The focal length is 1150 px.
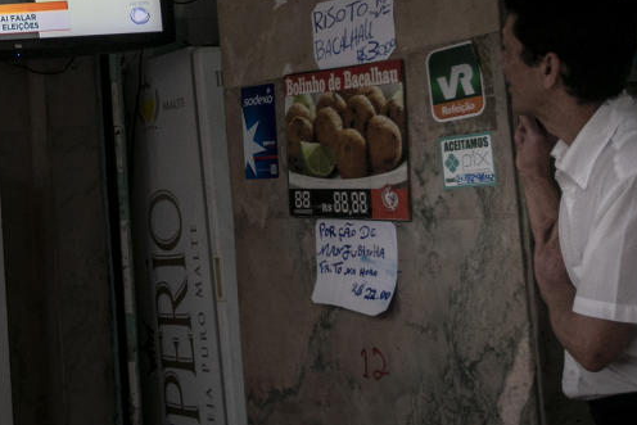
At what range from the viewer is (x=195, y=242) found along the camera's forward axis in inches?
166

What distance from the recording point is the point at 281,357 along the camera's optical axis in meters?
3.09

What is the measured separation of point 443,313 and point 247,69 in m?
0.98

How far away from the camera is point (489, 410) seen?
2.46 m

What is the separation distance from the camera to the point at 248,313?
10.5 ft

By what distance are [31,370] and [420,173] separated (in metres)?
2.38

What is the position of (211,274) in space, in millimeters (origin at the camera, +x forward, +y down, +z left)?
(4154, 224, 390)

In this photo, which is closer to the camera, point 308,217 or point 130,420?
point 308,217

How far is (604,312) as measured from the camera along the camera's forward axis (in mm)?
1911

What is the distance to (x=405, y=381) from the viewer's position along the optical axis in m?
2.70

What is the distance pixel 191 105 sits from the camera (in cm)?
420

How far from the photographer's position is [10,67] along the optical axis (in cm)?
443

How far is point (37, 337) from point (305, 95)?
2017mm

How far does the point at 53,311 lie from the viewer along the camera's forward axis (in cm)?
446

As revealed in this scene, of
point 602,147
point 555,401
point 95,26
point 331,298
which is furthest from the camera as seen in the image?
point 95,26

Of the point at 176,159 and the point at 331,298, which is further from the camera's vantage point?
the point at 176,159

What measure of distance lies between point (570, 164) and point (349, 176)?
842 millimetres

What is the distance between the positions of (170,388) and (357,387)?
1.76 metres

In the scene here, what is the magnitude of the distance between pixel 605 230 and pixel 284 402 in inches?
54.9

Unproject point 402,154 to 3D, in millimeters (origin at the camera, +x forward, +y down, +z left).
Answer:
(2650, -133, -192)

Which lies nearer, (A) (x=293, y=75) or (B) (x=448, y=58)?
(B) (x=448, y=58)

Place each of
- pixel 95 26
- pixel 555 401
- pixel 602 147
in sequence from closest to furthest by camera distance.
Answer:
1. pixel 602 147
2. pixel 555 401
3. pixel 95 26

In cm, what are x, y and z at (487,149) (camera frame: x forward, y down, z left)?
(242, -13, -35)
